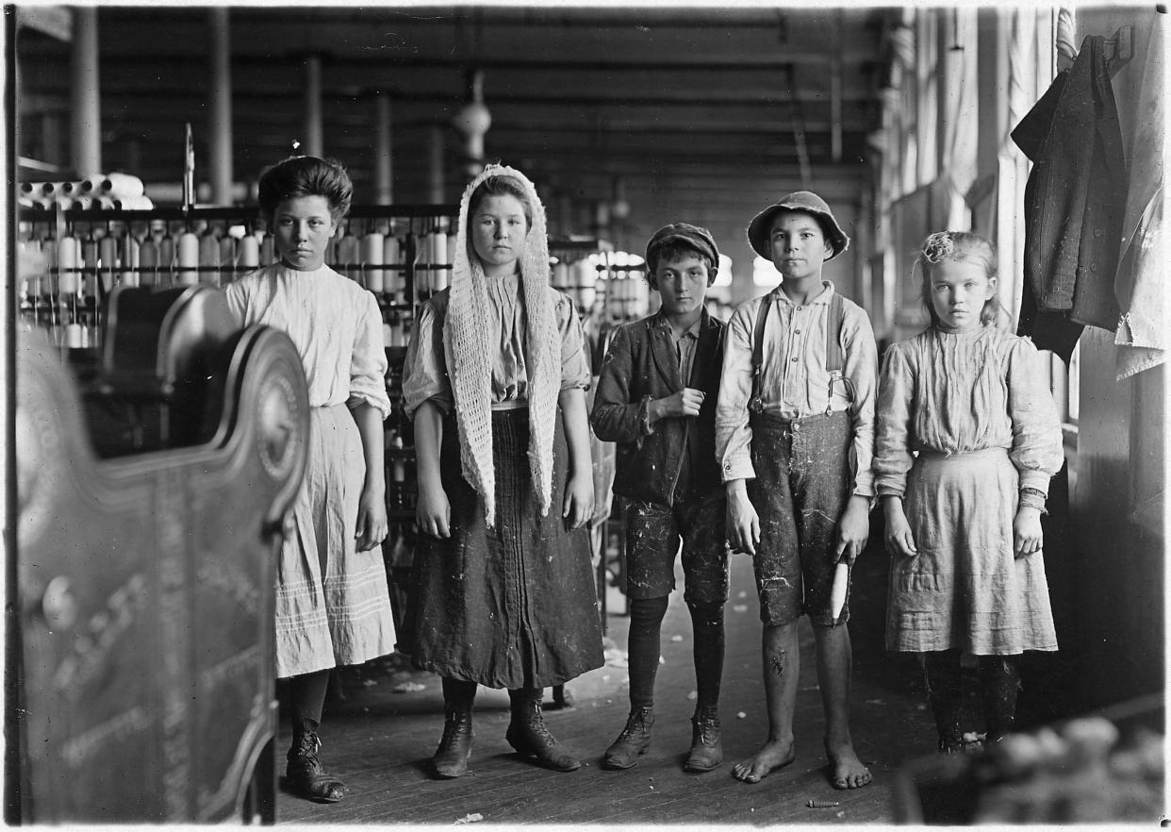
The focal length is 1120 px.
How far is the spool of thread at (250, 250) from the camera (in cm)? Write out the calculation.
Edge pixels: (249, 234), (248, 270)
Actual size: about 14.6 cm
Size in pixels = sqrt((249 - 248)^2 + (270 - 234)^2) = 36 px
Distance = focal length * actual size / size in pixels = 1120 * 14.6 / 36 = 454.2 cm
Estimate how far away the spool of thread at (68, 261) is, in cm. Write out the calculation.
Edge pixels: (69, 236), (69, 294)
Actual size: about 23.7 cm
Size in pixels = 294 - 236 = 58 px
Distance = focal length * actual size / size in pixels = 1120 * 23.7 / 58 = 457.7 cm
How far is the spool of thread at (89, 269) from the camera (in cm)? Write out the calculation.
Edge pixels: (90, 239), (90, 297)
Actual size: about 26.3 cm
Size in pixels = 297 - 239 = 58 px
Distance = focal length * actual size / size in pixels = 1120 * 26.3 / 58 = 507.9 cm
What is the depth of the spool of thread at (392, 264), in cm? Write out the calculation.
Edge pixels: (393, 235), (392, 294)
Actual size: about 25.1 cm
Size in pixels = sqrt((393 - 392)^2 + (294 - 235)^2) = 59 px
Distance = focal length * actual size / size in pixels = 1120 * 25.1 / 59 = 476.5 cm
